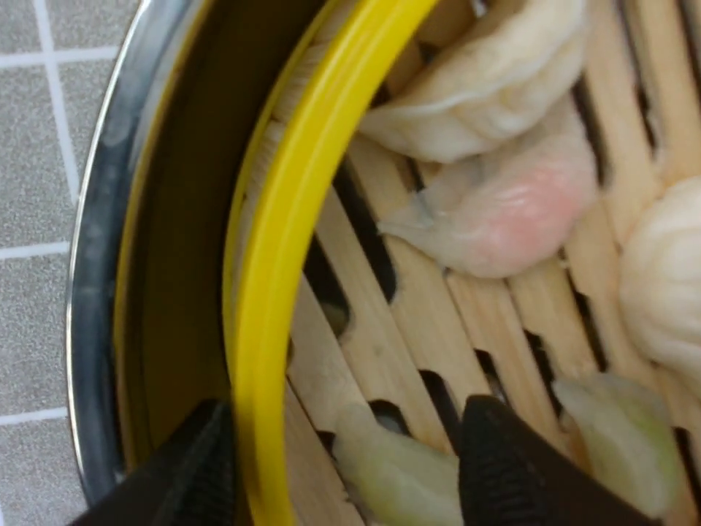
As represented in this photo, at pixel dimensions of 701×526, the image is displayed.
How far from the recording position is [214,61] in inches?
4.51

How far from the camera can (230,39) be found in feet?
0.375

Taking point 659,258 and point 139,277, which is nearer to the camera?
point 139,277

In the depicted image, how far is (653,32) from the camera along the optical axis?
0.460ft

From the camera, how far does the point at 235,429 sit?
0.109m

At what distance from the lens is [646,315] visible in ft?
0.474

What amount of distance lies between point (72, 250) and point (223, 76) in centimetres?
4.0

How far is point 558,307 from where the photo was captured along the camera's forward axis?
0.151 meters

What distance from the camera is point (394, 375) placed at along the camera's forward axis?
147 mm

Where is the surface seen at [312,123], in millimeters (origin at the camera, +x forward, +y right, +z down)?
(97, -6, -20)

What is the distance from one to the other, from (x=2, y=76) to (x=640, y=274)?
0.518 ft

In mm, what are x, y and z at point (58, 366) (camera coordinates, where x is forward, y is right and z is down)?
(184, -82, 29)

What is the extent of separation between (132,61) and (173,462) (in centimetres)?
6.2

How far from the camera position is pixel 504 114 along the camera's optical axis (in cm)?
11.9

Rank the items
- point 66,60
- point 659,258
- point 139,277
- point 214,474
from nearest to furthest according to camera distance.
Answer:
1. point 214,474
2. point 139,277
3. point 659,258
4. point 66,60

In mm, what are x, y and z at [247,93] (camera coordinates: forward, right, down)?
(122, -19, -31)

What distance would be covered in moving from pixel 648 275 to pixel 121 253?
107 mm

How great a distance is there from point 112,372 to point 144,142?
0.042 meters

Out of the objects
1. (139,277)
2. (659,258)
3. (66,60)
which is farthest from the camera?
(66,60)

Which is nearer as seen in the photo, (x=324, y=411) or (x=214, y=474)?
(x=214, y=474)

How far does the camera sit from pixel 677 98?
0.144 metres

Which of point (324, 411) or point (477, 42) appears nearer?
point (477, 42)
